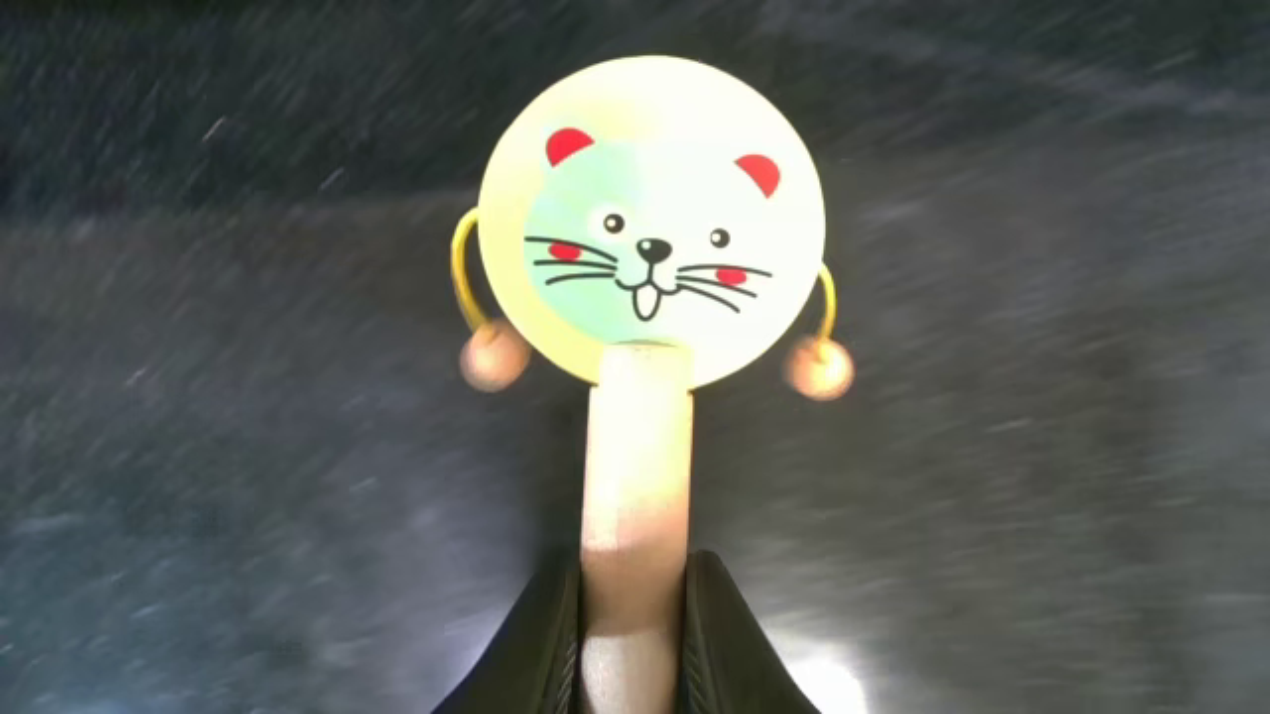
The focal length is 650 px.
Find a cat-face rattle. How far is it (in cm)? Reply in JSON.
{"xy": [649, 209], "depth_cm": 8.6}
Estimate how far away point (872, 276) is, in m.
0.202
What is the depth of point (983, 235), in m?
0.205
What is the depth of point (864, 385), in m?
0.196
